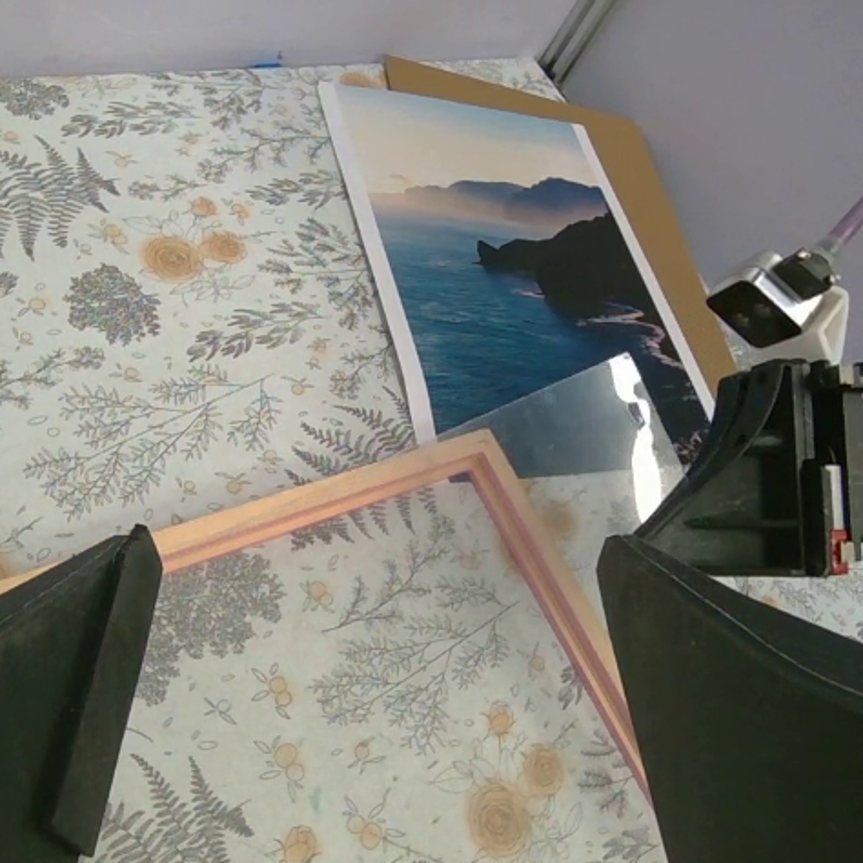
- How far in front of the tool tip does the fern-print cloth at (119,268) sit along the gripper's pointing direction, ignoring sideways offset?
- approximately 34.1 centimeters
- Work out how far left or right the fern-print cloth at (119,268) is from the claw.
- 17.6 centimeters left
